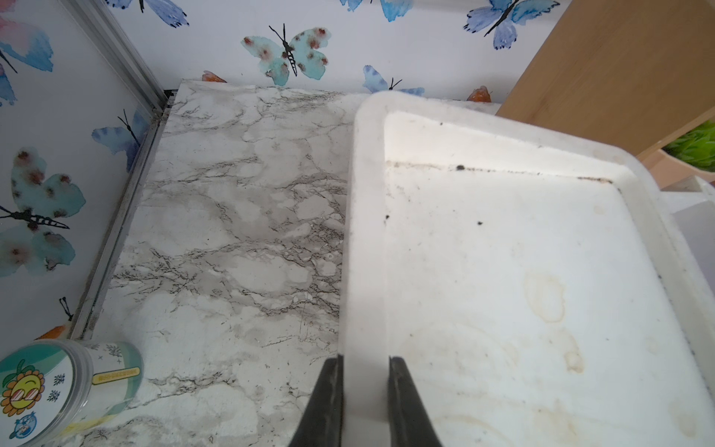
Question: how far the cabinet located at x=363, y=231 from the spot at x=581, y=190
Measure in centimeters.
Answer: 15.1

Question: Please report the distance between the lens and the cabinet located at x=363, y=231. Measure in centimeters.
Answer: 9.6

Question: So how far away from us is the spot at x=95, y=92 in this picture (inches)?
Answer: 14.9

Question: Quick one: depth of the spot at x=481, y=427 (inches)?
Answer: 4.0

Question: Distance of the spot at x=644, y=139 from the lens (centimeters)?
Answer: 18.0

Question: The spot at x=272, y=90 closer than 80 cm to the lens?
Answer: yes

